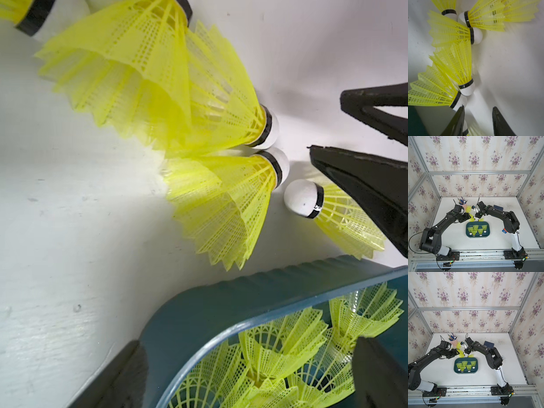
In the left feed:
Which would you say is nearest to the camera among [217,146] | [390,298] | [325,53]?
[217,146]

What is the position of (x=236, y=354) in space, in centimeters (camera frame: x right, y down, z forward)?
(2.3, 9.2, 19.9)

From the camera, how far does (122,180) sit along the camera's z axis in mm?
170

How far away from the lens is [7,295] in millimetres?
161

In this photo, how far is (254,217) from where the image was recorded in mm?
153

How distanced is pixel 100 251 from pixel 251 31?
15.3 centimetres

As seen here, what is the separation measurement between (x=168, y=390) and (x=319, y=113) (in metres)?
0.196

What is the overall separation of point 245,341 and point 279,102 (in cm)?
15.3

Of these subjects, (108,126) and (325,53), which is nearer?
(108,126)

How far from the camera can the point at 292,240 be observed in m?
0.235

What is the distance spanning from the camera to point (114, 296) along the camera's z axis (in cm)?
18.2

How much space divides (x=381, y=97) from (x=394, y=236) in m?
0.073

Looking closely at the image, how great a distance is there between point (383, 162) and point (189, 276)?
0.439 feet

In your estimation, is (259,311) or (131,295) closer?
(259,311)

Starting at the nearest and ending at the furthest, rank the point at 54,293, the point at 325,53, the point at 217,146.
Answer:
the point at 217,146 → the point at 54,293 → the point at 325,53

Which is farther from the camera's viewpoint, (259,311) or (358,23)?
(358,23)

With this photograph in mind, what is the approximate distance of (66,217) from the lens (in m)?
0.163

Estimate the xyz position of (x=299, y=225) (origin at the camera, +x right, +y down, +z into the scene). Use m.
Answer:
(0.079, 0.017, 0.236)

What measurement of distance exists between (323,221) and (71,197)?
16.5 centimetres

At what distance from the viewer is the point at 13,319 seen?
16.4 cm

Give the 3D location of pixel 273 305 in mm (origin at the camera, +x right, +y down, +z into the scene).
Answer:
(37, 50, 155)

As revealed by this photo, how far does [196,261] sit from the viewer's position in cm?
20.1

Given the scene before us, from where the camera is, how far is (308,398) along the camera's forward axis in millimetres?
212
